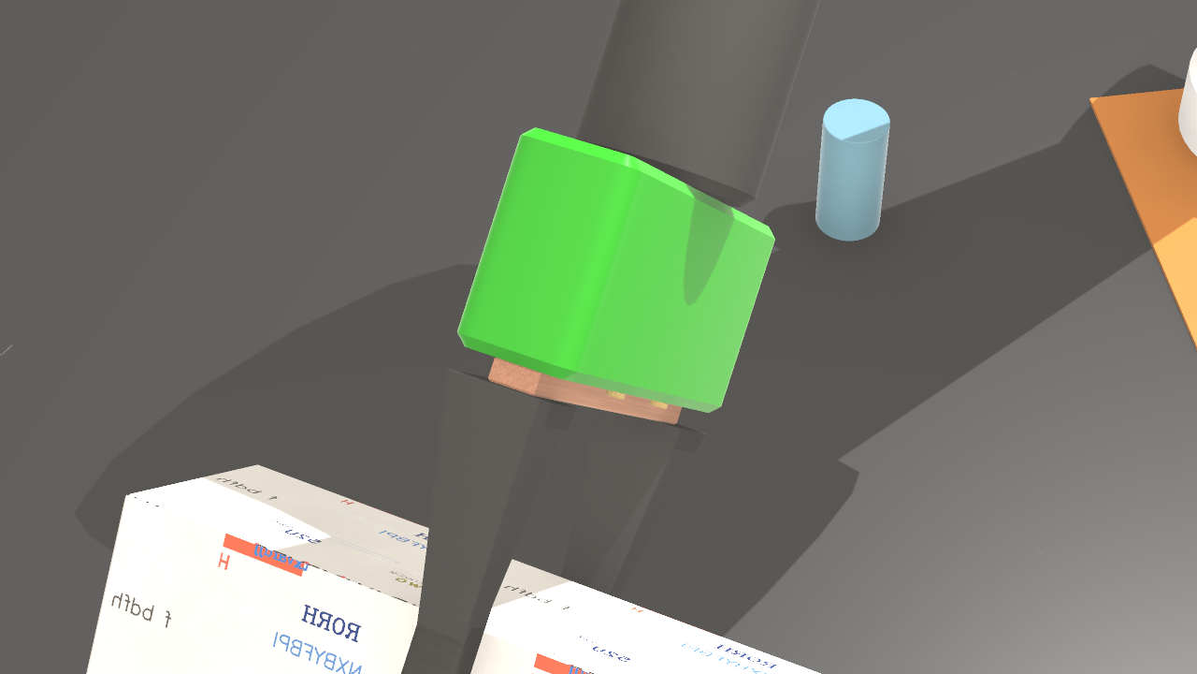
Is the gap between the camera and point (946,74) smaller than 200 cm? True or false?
True
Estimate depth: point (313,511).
Approximately 64.1 cm.
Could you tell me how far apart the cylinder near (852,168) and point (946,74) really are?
Straight line: 12.0 cm.
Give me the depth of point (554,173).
Roughly 55.6 cm.
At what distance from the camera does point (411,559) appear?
It's 62.0 cm away.
